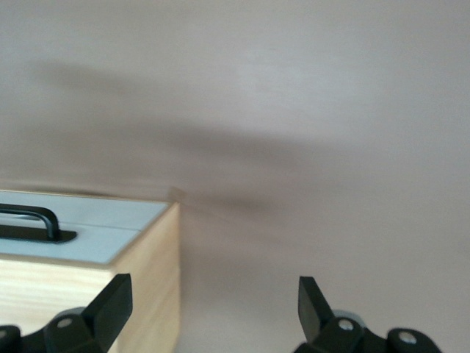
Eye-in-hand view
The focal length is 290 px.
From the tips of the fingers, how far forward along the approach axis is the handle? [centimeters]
14.5
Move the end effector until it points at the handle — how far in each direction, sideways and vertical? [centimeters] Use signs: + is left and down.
(19.8, -0.4)
